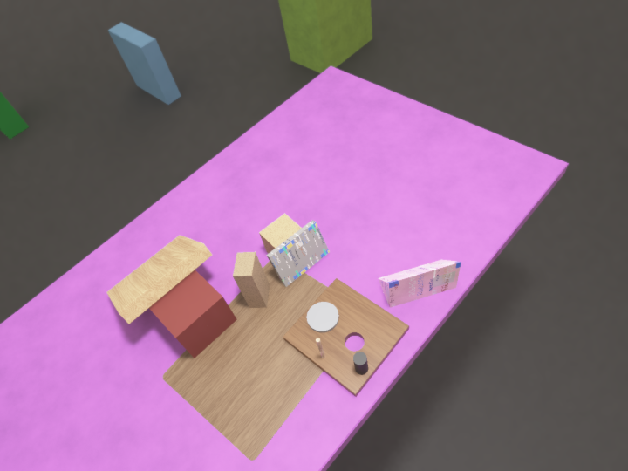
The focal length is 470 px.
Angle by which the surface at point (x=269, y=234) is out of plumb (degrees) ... 89
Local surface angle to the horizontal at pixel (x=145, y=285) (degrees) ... 33
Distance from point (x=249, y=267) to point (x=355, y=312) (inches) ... 7
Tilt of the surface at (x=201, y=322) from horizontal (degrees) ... 89
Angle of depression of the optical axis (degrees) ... 53
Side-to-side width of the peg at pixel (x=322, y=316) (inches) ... 2
